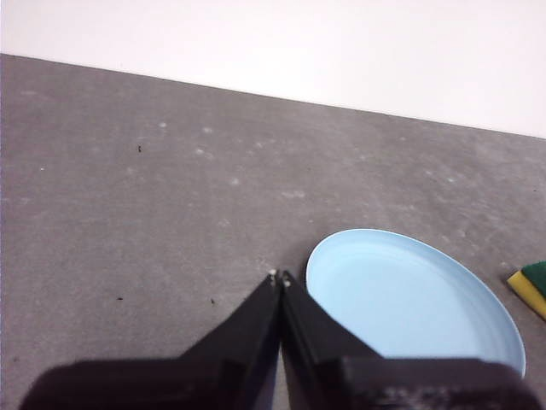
Where should a highlight box go to cover the sponge, left or right?
right
Is the sponge in the direction the gripper goes when it moves left in the camera image?
no
